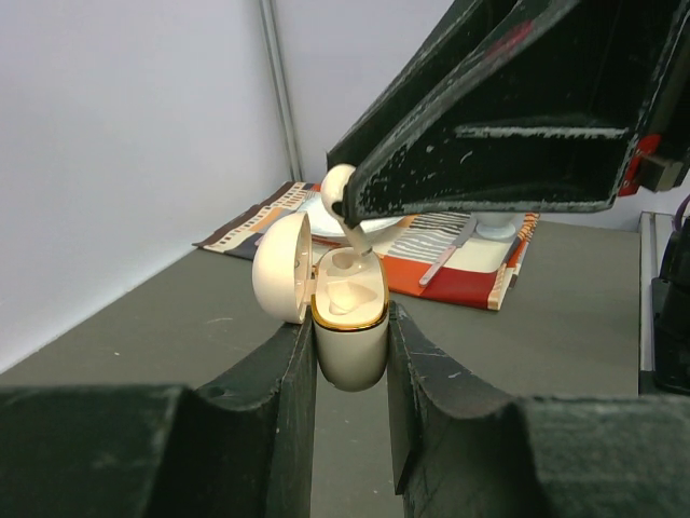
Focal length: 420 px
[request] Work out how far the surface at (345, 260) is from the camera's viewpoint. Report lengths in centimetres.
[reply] Somewhere near 13.6 centimetres.
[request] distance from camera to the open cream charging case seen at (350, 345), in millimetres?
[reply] About 117 millimetres.
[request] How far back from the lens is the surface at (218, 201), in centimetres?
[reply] Depth: 85.6 centimetres.
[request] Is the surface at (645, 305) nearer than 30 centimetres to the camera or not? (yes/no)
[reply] no
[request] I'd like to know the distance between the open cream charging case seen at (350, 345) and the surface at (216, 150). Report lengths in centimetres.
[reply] 79.6 centimetres or so.
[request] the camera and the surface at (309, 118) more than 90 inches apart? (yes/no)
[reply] no
